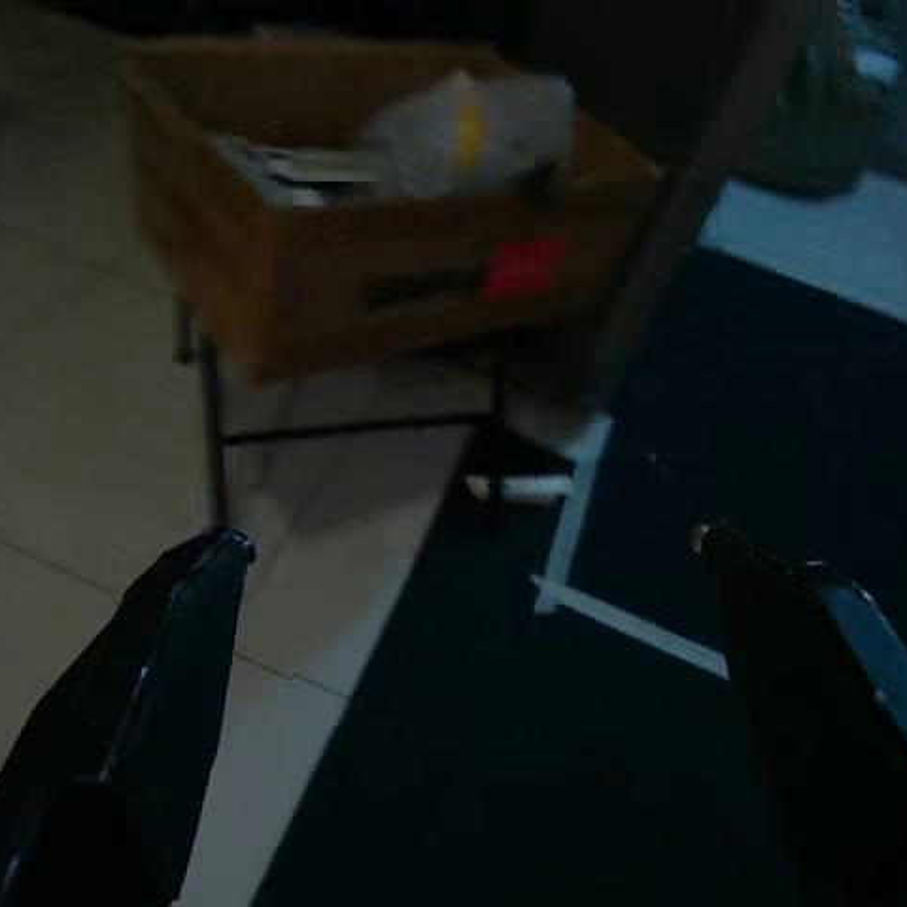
- The pale plastic bag at pixel (471, 133) — how long is it? A rough figure will do.
- 198 mm
- If I'm looking through this camera, how far away is the pale plastic bag at pixel (471, 133)? A rough figure will do.
- 669 mm
- how far is the pale plastic bag at pixel (471, 133) from the box at pixel (297, 291) in real life
A rough figure will do.
- 206 mm
